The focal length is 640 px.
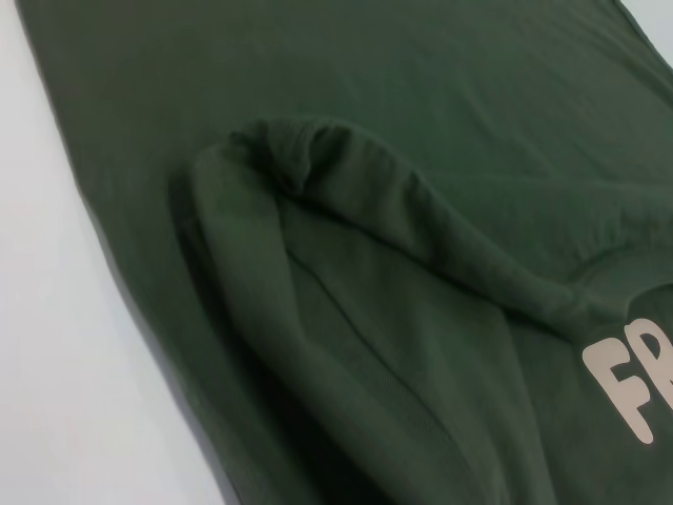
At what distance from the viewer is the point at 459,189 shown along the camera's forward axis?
0.321 metres

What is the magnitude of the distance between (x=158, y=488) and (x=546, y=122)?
1.055 ft

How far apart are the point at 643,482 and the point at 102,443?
21.4 cm

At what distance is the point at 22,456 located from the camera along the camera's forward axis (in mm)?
172

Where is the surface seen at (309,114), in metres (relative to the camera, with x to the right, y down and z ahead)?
(-0.009, -0.067, 0.302)

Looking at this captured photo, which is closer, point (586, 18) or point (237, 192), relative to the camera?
point (237, 192)

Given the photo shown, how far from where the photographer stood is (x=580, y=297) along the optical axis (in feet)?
1.016

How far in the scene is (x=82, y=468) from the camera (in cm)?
17.6

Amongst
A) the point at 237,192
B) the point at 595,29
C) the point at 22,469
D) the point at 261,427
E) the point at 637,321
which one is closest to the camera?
the point at 22,469

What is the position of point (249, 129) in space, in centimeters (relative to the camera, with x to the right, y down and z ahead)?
(-3.3, -5.2, 26.5)

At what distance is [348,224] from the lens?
27.2cm

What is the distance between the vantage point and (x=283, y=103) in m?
0.299

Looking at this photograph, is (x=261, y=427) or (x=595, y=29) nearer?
(x=261, y=427)

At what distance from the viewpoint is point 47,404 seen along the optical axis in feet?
0.596

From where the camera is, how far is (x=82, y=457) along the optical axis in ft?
0.584

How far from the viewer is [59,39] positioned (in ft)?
0.851

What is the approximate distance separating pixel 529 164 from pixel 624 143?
0.363ft

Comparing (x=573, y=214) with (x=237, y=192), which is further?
(x=573, y=214)

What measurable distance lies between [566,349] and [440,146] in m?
0.120

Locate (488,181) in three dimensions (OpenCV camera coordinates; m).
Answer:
(0.083, -0.039, 0.336)

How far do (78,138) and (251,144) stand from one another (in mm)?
65

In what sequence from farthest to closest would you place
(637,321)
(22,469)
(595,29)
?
(595,29) → (637,321) → (22,469)

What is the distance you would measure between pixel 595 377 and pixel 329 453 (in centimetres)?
14.7
